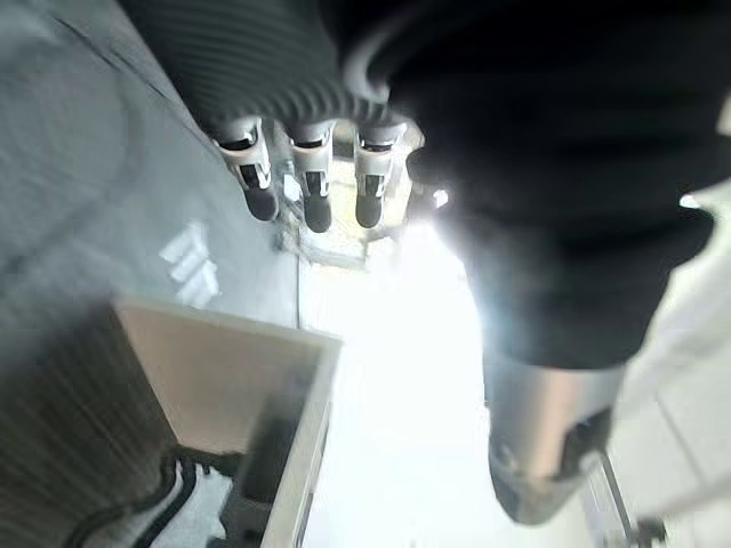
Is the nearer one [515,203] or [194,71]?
[515,203]

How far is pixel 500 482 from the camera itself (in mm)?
99

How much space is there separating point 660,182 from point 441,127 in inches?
1.24

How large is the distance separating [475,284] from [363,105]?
5.0cm

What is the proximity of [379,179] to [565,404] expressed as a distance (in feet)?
0.365

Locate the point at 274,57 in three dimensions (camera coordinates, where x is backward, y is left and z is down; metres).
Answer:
(-0.073, 0.020, -0.048)

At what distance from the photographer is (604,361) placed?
0.204 ft

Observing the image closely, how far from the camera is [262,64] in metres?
0.075

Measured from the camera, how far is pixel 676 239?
49mm

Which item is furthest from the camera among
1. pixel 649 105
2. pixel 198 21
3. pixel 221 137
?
pixel 221 137

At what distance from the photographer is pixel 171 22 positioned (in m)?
0.064

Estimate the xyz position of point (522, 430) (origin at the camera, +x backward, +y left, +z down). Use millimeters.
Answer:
(-75, -31, 28)

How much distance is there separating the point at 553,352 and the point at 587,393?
0.010 metres

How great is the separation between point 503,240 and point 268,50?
0.194 feet

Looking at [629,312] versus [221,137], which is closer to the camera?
[629,312]

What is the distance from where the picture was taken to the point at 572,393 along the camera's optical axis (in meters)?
0.066

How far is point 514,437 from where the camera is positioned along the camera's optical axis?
77 millimetres

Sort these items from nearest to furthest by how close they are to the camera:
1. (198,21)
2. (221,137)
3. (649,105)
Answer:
(649,105) < (198,21) < (221,137)

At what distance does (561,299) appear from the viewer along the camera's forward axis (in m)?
0.060

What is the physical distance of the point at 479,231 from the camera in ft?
0.202

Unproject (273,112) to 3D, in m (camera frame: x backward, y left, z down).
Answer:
(-0.090, 0.025, -0.046)

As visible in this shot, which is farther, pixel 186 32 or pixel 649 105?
pixel 186 32
